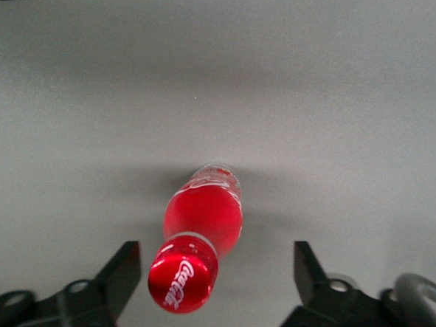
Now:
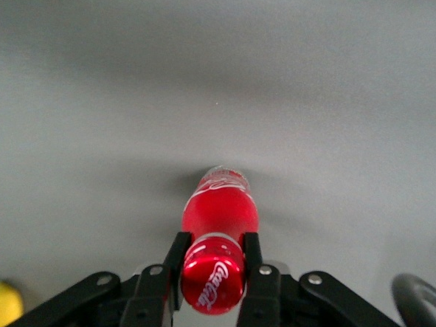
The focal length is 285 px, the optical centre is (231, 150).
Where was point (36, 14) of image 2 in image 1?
out of view
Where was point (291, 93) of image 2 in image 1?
[273, 79]
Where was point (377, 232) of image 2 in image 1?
[381, 219]
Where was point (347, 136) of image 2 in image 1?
[338, 120]
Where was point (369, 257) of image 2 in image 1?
[374, 246]
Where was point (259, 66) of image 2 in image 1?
[236, 54]
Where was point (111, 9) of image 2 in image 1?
[73, 8]
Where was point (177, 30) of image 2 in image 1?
[145, 24]
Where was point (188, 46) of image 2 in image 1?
[159, 39]
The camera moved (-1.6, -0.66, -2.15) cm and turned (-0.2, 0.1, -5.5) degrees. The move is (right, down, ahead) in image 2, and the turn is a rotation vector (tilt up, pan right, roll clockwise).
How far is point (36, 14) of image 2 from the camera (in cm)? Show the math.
Same point in image 1: out of view, so can't triangulate
Depth ≈ 30.6 cm
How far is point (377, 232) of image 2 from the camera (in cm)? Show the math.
Same point in image 1: (381, 219)
Lens distortion: small
Corrected for the turn = (381, 219) rotated by (0.2, -0.1, 5.5) degrees = (373, 232)
Disparity in x = 373 - 377 = -4 px, too small to triangulate
Depth ≈ 31.8 cm
